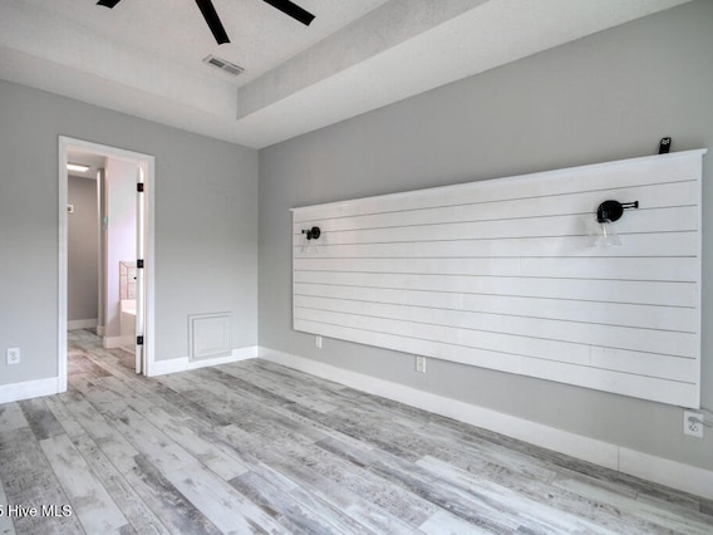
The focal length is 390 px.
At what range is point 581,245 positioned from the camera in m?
2.28

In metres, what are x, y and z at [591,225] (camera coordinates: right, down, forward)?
(1.36, -0.24, 2.24)

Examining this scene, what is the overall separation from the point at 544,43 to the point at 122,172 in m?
5.34

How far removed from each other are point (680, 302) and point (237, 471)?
2.50 meters

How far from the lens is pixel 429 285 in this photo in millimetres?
3008

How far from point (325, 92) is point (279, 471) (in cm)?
274

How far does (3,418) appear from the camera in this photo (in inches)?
109

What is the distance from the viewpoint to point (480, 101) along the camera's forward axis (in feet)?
9.13

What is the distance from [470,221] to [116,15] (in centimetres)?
282

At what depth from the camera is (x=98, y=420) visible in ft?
9.18

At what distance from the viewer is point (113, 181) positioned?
212 inches

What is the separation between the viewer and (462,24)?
2230 millimetres

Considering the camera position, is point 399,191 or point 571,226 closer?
point 571,226

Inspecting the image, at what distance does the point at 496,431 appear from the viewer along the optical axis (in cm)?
266

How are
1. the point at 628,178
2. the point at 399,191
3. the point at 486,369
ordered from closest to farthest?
the point at 628,178
the point at 486,369
the point at 399,191

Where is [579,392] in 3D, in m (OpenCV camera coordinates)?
(1.33, 0.75, 2.32)

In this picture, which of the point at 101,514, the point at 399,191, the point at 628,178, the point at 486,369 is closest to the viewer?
the point at 101,514

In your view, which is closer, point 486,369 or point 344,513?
point 344,513

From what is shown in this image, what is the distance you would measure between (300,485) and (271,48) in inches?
120

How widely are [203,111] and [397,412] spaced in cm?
315

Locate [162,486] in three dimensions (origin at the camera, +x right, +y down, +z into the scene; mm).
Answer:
(-988, 1116, 1980)

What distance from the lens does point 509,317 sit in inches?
101

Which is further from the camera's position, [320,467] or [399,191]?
[399,191]
